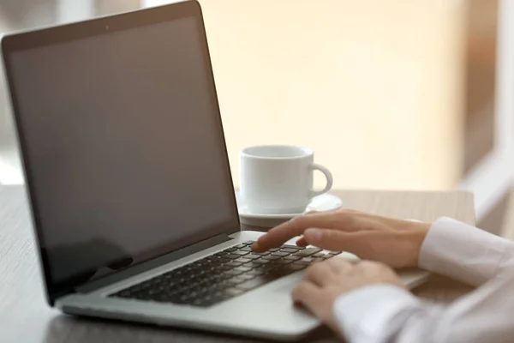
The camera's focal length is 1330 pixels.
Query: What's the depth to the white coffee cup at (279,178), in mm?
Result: 1539 mm.
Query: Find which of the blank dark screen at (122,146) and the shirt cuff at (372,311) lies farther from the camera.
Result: The blank dark screen.
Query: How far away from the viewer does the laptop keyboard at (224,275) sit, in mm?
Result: 1272 mm.
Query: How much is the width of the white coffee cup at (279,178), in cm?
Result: 10.6 cm.
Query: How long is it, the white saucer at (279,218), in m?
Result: 0.121 m.
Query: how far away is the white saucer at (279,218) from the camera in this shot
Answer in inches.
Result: 59.4 in.
